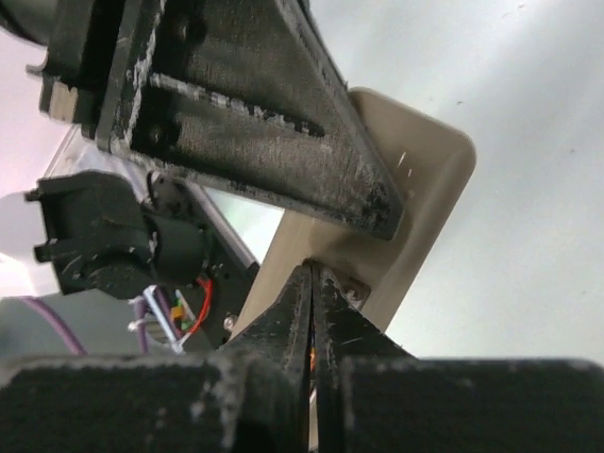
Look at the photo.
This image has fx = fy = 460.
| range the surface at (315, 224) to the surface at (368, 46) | 0.272 meters |
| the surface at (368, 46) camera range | 0.368 meters |
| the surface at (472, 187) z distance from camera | 0.306 meters |
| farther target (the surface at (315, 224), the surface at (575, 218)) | The surface at (575, 218) |
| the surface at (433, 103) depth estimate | 0.330 meters |
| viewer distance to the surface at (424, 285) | 0.317 meters |
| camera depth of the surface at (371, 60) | 0.365 meters |
